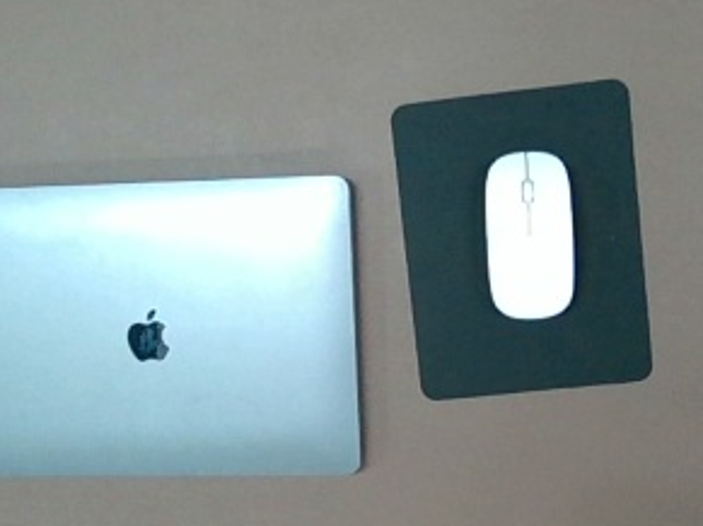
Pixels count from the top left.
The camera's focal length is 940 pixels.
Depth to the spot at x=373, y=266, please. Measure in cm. 66.8cm
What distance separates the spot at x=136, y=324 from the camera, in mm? 694mm
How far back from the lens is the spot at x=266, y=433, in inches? 26.7in
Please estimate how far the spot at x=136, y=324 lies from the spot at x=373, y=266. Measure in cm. 17.6cm
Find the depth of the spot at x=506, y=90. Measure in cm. 65.0cm
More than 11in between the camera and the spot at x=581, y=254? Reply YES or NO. YES
